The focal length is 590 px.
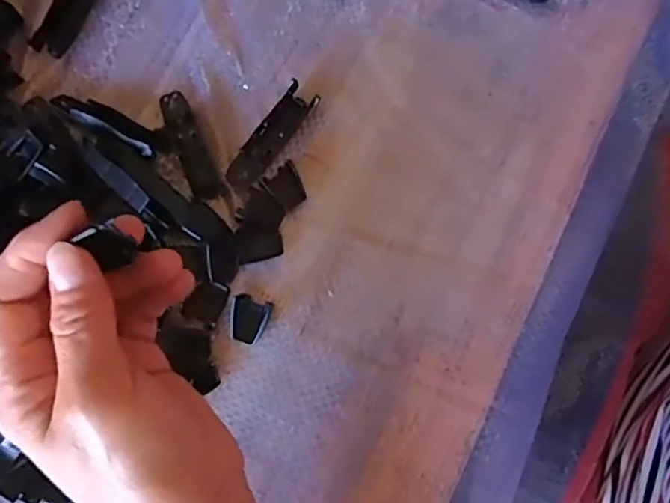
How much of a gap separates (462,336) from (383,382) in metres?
0.046

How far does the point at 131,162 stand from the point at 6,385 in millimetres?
139

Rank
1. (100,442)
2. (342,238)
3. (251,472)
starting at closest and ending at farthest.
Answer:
(100,442) < (251,472) < (342,238)

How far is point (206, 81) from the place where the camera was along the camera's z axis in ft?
1.070

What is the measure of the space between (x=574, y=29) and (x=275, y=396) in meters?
0.263

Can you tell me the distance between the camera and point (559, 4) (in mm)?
344

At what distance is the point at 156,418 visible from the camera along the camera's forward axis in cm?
19.8

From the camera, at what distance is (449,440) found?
288 millimetres

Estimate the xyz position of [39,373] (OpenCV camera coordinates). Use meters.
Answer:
(-0.099, 0.041, 0.199)

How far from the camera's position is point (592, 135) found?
0.327 m

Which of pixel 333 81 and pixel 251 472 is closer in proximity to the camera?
pixel 251 472

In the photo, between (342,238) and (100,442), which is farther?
(342,238)

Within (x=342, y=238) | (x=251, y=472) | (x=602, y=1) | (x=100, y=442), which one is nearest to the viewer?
(x=100, y=442)

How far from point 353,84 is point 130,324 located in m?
0.178

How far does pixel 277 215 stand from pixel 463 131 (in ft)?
0.369

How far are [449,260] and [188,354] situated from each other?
0.139 m

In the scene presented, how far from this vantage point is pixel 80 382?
18.6cm

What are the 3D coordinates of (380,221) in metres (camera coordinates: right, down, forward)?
(0.024, -0.016, 0.313)

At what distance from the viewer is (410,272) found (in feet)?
1.003

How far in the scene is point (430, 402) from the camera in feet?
0.956

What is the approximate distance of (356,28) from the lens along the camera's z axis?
340 mm

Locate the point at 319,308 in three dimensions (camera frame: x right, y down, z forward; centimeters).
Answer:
(-0.8, 2.9, 30.3)
